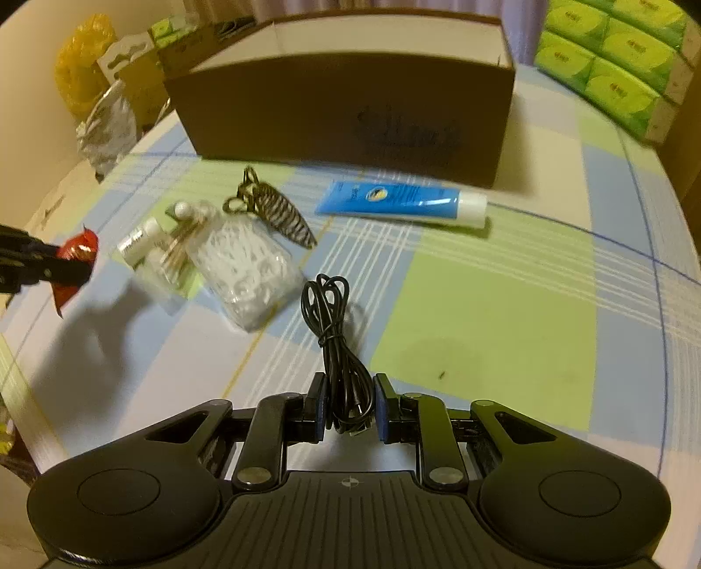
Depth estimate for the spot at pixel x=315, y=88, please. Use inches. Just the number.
9.0
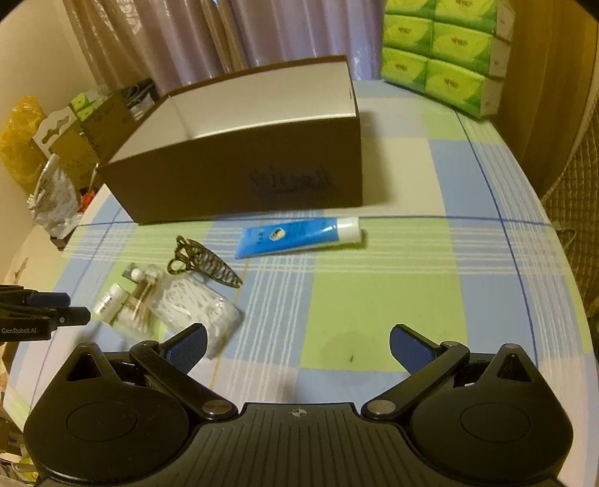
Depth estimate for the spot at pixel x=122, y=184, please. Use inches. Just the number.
12.4
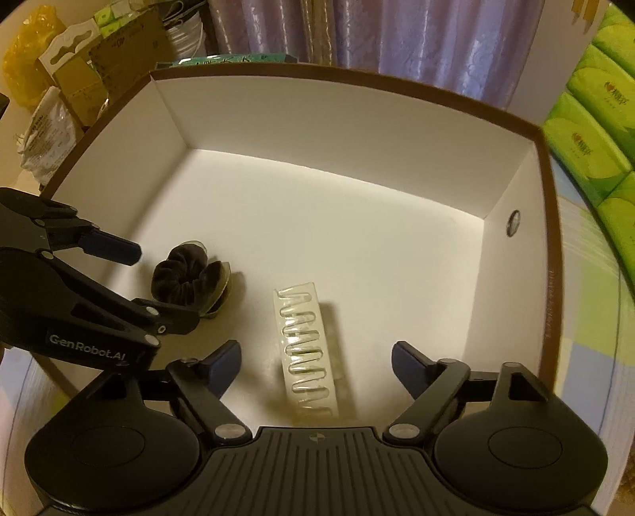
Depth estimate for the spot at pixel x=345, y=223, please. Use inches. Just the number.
10.0
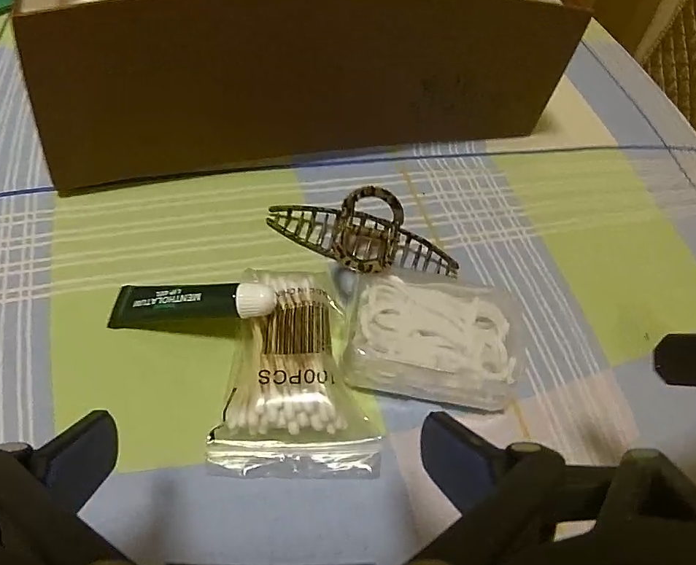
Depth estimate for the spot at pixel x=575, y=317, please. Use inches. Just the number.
12.1
